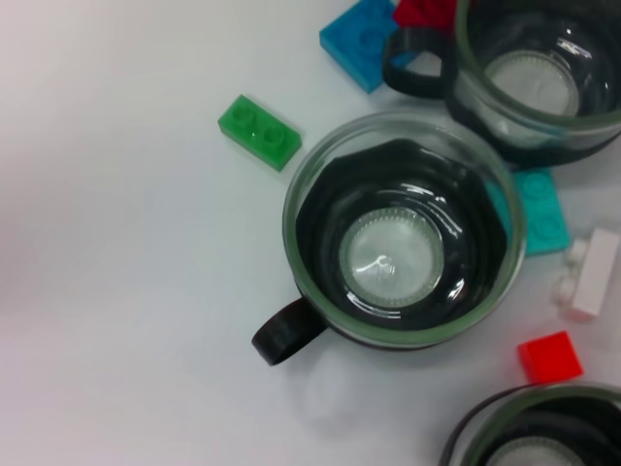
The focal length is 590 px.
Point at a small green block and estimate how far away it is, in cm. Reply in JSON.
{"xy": [246, 123], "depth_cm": 24.3}
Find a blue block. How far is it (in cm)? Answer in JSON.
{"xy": [354, 39], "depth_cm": 24.9}
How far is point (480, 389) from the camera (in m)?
0.22
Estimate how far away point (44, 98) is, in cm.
26.2
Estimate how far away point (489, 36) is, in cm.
24.1
